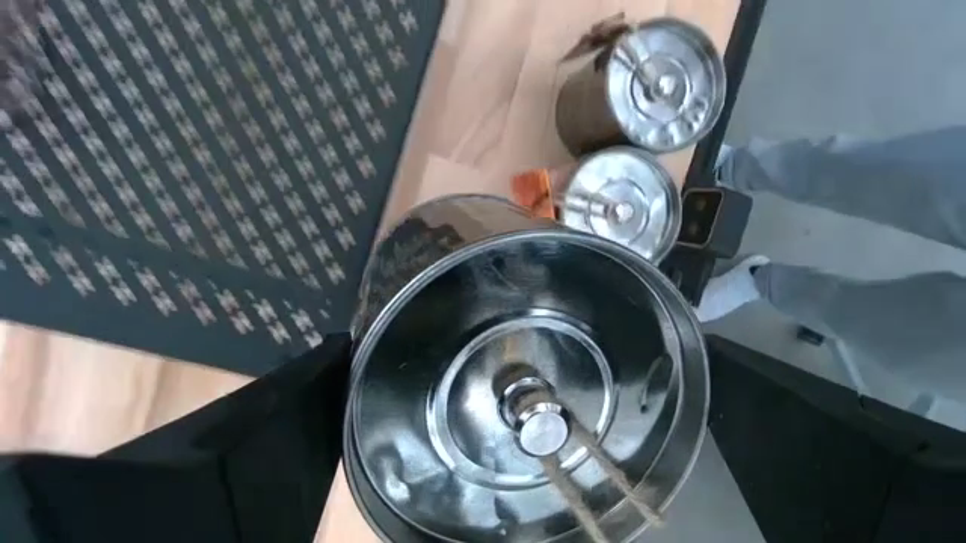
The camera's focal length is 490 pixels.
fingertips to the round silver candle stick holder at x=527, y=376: 11 millimetres.
